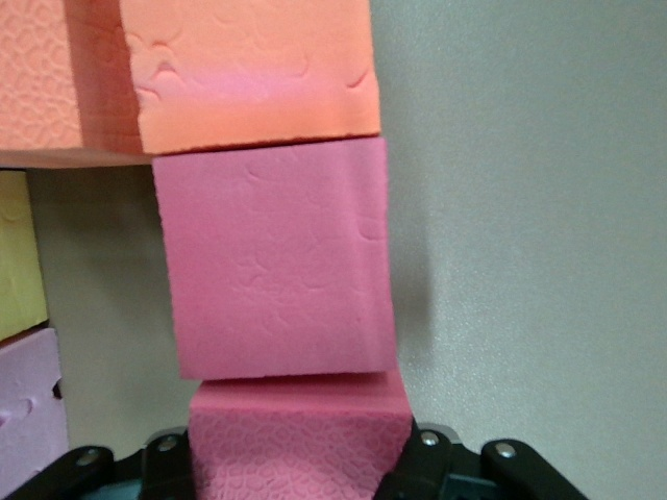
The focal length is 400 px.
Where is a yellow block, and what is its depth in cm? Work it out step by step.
Location: (22, 289)
Edges: (23, 173), (23, 329)
Size in the image = 329 − 173 = 156 px
Actual size ≈ 6.3 cm
Depth = focal length × actual size / size in the image = 400 × 6.3 / 156 = 16.2 cm
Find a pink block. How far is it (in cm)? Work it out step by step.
Location: (276, 229)
Edges: (268, 148), (286, 374)
Size in the image = √((286 − 268)² + (374 − 148)²) = 227 px
Actual size ≈ 5.8 cm
Depth = focal length × actual size / size in the image = 400 × 5.8 / 227 = 10.2 cm
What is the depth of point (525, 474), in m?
0.096
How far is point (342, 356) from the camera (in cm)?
10.5
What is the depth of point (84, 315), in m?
0.172
